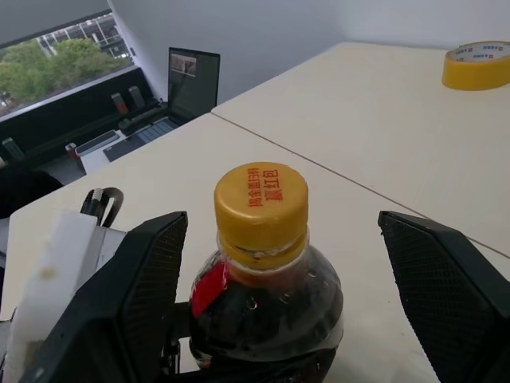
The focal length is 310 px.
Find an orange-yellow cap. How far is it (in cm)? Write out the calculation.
Pixel: (260, 197)
Edge pixels: (261, 162), (261, 269)
Span in pixels = 269 − 162 = 107 px
Actual span ≈ 3.3 cm
Depth = focal length × actual span / span in pixels = 310 × 3.3 / 107 = 9.6 cm
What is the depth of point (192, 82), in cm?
89.7
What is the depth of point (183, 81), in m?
0.914
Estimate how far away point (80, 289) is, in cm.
6.1
